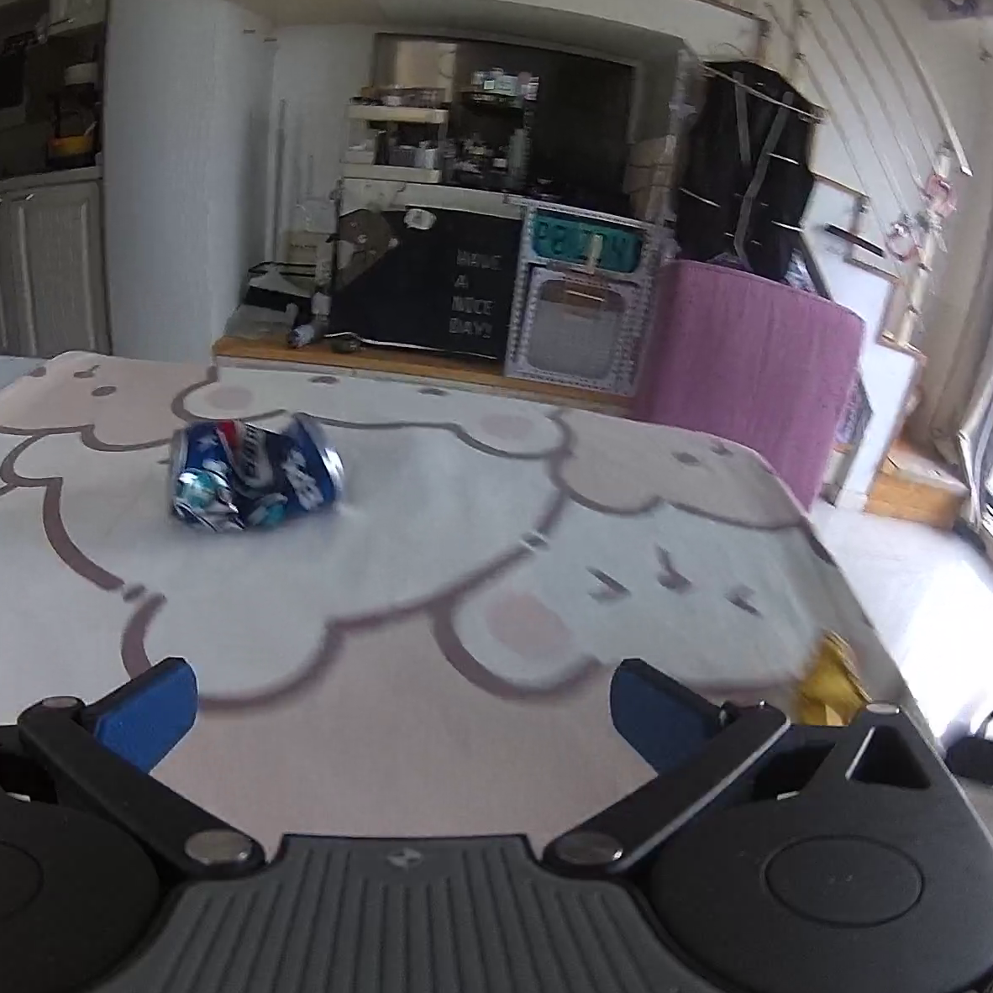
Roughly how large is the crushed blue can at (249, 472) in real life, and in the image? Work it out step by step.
Actual size ≈ 10.1 cm
Edge pixels: (169, 479), (341, 466)
Size in the image = √((341 - 169)² + (479 - 466)²) = 172 px
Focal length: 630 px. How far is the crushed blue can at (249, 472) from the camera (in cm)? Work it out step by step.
Depth = focal length · actual size / size in the image = 630 · 10.1 / 172 = 37.0 cm
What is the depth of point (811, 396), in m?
1.68
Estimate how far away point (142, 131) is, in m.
1.68
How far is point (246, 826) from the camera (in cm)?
21.2
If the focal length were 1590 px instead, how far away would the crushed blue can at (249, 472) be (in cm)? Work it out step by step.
Depth = focal length · actual size / size in the image = 1590 · 10.1 / 172 = 93.4 cm
